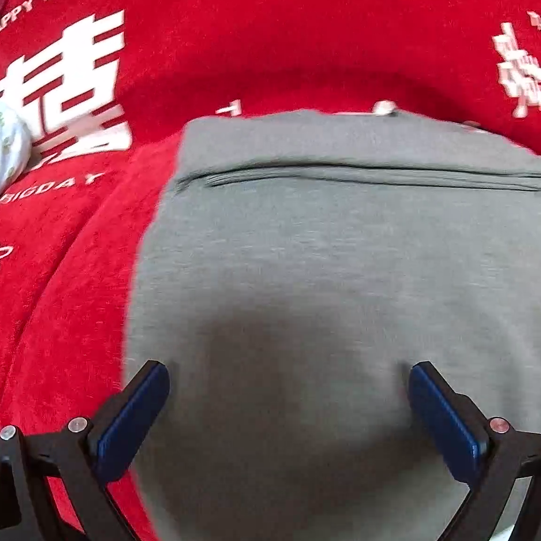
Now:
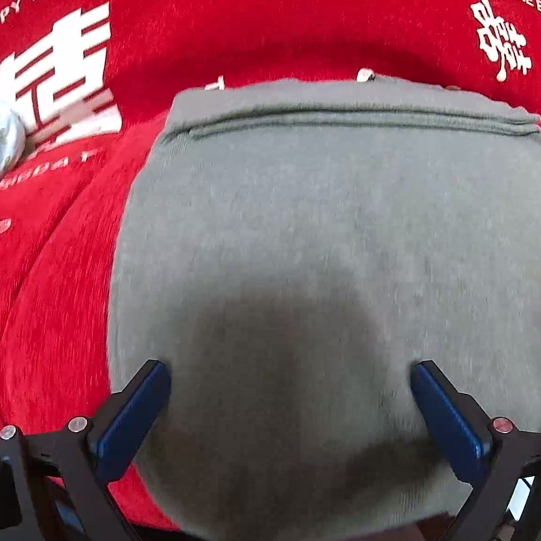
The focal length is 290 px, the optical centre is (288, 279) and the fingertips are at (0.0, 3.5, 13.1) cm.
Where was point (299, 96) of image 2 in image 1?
[321, 146]
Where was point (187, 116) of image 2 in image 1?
[203, 160]
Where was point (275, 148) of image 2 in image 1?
[295, 198]
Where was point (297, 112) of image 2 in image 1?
[320, 165]
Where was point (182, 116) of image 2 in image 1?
[197, 160]
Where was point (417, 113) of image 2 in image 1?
[443, 170]
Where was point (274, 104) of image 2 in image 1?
[296, 156]
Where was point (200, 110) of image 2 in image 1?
[217, 155]
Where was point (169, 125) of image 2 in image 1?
[183, 167]
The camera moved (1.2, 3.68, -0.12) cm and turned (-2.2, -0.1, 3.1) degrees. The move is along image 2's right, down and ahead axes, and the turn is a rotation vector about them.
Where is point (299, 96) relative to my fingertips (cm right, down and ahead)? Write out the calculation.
Match in image 1: (321, 146)
Lens distortion: too large to triangulate
Depth by eye: about 20.6 cm
Right of the camera: about 0.9 cm
Down from the camera: about -15.3 cm
Offset = (right, down, depth) - fingertips = (0.9, -15.3, 20.6) - (0.0, 3.5, 13.1) = (0.9, -18.8, 7.5) cm
Between the fingers? no
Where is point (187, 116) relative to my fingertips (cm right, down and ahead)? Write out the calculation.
Match in image 1: (203, 160)
Lens distortion: too large to triangulate
Depth by eye: about 20.0 cm
Right of the camera: about -8.2 cm
Down from the camera: about -13.5 cm
Offset = (right, down, depth) - fingertips = (-8.2, -13.5, 20.0) - (0.0, 3.5, 13.1) = (-8.2, -17.0, 6.9) cm
Between the fingers? no
